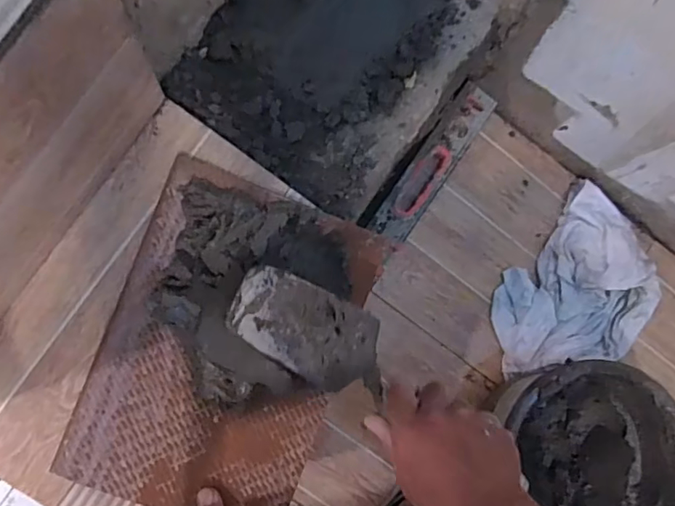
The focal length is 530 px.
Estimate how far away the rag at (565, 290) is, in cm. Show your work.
Opposite edges: (581, 181), (581, 360)
Actual size ≈ 27.8 cm
Size in pixels = 360 - 181 = 179 px
Distance from the camera = focal length × actual size / size in pixels = 530 × 27.8 / 179 = 82.3 cm
